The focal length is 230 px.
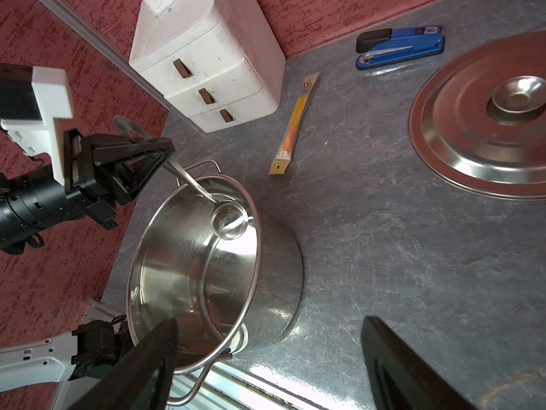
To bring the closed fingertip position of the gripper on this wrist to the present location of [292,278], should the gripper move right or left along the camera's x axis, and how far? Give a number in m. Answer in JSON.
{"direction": "right", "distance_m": 0.033}

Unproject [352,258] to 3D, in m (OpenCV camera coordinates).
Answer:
(0.132, 0.083, 0.386)

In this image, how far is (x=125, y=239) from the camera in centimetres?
73.2

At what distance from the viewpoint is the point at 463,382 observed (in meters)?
0.282

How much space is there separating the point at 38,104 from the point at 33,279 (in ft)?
2.222

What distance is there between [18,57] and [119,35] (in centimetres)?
26.4

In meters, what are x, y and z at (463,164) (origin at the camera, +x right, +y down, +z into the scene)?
(0.284, -0.056, 0.348)

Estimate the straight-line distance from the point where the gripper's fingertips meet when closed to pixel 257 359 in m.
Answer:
0.372

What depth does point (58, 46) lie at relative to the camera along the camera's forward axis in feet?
2.099

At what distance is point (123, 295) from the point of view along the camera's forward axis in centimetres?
64.3

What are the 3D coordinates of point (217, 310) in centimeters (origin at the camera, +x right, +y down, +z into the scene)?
(-11.3, 19.9, 46.3)

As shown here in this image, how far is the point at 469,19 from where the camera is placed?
1.402 ft

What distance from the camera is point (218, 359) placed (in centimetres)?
28.0

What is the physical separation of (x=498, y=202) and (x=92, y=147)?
0.507 m

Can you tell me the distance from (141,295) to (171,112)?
2.317ft

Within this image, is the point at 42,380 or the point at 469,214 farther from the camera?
the point at 42,380

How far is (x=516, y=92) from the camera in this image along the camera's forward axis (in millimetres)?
332

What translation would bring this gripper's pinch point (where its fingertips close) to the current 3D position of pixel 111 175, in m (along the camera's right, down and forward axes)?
(-0.167, -0.079, 0.140)

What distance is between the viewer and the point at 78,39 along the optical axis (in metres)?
0.681

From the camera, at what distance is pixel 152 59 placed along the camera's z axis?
0.488 meters

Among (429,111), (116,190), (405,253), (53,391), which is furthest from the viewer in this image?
(53,391)

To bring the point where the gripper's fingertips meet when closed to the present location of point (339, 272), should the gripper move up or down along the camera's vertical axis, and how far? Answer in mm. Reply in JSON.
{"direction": "down", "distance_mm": 56}

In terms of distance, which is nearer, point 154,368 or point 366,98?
point 154,368

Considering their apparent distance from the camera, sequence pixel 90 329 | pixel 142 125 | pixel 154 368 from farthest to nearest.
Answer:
pixel 142 125 → pixel 90 329 → pixel 154 368

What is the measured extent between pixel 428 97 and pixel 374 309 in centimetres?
34.7

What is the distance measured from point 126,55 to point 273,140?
2.083 ft
